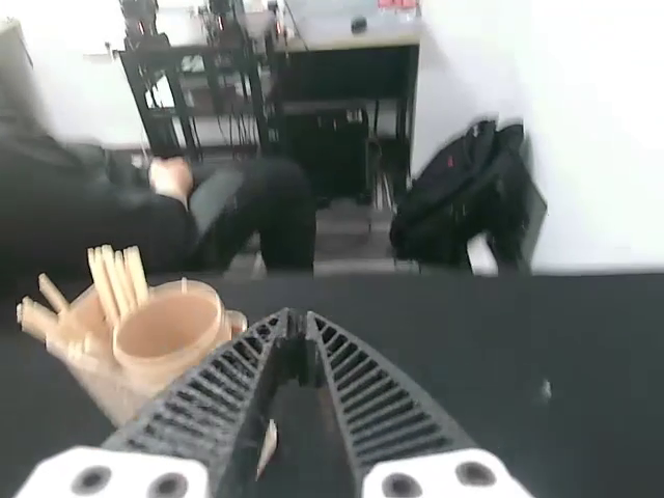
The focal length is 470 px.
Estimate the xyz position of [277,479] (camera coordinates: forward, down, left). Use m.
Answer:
(0.398, 0.200, 0.041)

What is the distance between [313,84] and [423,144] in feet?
1.577

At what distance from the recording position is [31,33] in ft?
6.083

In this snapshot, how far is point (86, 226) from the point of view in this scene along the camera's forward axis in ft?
2.257

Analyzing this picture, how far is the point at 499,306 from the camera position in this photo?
1.627 feet

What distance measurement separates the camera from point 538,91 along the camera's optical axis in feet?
3.444

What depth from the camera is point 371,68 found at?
1538 millimetres

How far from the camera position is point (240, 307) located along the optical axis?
53.9 cm

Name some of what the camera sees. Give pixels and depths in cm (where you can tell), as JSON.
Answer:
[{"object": "cups", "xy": [169, 328]}, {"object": "table", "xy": [457, 342], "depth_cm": 47.2}, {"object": "black bag", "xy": [466, 208]}]

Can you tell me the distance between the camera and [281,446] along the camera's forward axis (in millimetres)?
417

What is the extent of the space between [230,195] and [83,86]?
1.508 metres

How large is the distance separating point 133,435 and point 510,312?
46.6cm

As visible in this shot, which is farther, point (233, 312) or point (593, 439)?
point (233, 312)

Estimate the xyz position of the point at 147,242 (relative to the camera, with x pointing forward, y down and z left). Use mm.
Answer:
(739, 0, 279)

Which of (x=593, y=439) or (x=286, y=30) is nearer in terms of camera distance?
(x=593, y=439)

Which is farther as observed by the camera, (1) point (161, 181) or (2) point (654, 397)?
(1) point (161, 181)

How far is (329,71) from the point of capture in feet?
4.977

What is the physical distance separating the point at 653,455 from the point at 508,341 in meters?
0.143
